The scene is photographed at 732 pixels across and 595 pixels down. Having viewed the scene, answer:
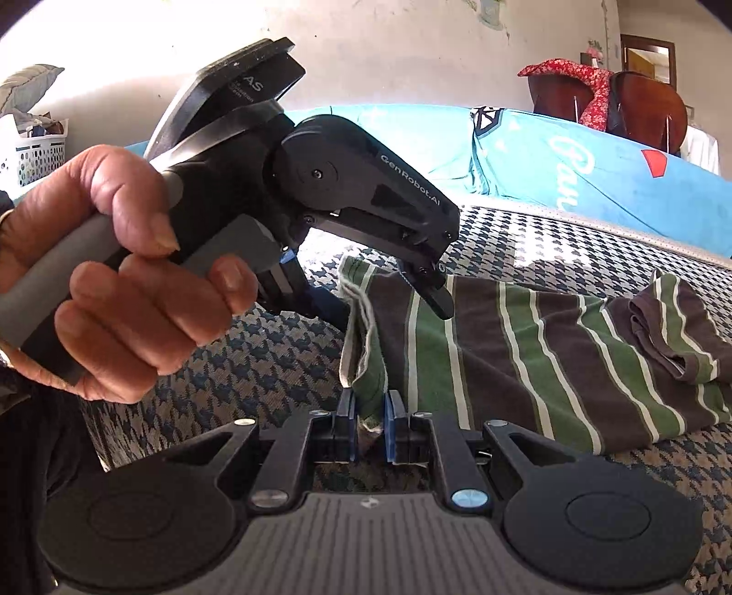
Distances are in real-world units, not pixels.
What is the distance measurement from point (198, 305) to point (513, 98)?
179.8cm

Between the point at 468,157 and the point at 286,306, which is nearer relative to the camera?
the point at 286,306

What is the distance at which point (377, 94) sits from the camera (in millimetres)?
1053

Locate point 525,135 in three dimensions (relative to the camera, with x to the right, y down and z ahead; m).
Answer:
(0.265, -0.307, 0.471)

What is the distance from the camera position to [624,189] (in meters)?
0.43

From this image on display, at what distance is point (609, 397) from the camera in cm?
17.7

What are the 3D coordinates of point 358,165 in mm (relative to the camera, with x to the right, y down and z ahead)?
(-4, -61, 127)

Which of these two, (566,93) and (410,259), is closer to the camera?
(410,259)

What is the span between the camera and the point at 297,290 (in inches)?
8.14

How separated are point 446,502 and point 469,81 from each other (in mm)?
1616

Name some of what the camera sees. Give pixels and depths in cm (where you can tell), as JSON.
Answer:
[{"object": "bunched sleeve", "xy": [672, 330]}, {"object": "houndstooth cover", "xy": [274, 348], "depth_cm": 24.7}, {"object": "blue sheet", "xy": [571, 178], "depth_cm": 46.3}, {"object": "white basket", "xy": [31, 154]}, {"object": "striped shirt", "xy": [525, 361], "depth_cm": 21.6}]

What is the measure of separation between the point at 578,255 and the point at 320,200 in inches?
14.30

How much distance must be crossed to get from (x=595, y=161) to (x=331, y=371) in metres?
0.55

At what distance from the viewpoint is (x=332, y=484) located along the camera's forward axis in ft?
0.52

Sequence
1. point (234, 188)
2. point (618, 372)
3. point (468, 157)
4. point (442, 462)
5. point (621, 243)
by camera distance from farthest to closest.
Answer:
point (468, 157) > point (621, 243) > point (618, 372) > point (234, 188) > point (442, 462)

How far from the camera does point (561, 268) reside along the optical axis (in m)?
0.34

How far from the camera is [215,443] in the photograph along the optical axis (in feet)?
0.25

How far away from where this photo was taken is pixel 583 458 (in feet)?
0.20
